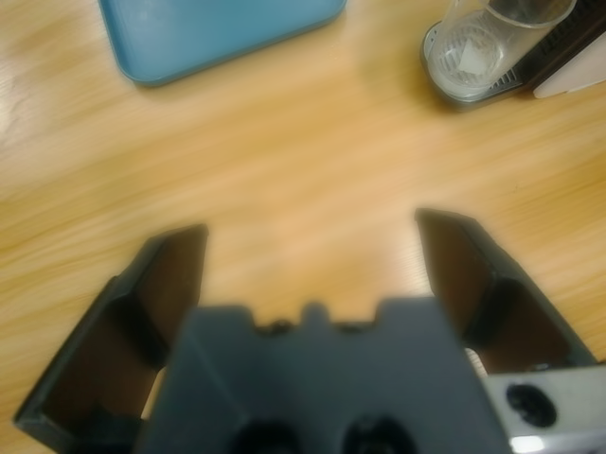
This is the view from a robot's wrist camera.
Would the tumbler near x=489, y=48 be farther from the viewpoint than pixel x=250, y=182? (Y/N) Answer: N
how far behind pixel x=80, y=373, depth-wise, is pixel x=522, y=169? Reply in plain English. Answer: About 20.9 centimeters further away.
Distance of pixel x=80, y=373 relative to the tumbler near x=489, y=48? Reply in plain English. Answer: Around 28.0 centimeters.
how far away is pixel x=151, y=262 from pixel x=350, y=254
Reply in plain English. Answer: Best guess: 20.2 centimeters.
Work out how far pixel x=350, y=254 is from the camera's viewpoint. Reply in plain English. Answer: Close to 26.6 centimeters.
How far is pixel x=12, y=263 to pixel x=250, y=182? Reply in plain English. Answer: Around 24.7 centimeters, point to point.
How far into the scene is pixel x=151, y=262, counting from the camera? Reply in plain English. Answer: Somewhere near 8.2 centimeters.
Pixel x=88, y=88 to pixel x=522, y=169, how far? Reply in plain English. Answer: Straight line: 43.7 centimeters.
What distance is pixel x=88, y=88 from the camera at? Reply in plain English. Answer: It's roughly 27.9 centimeters from the lens.
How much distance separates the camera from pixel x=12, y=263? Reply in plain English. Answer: Roughly 26.7 centimeters.
